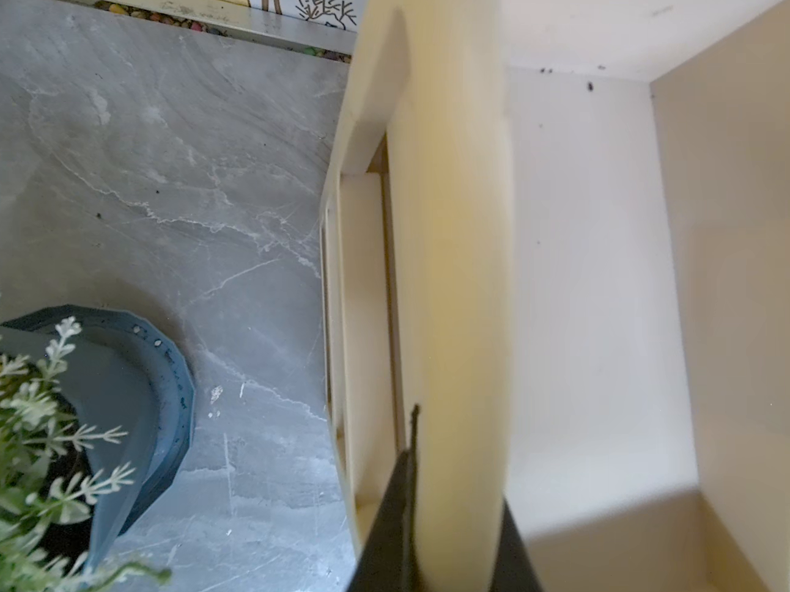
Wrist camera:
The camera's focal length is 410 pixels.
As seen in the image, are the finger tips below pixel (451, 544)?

nope

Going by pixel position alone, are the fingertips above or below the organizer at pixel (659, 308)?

below

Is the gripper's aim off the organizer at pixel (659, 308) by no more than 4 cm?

nope

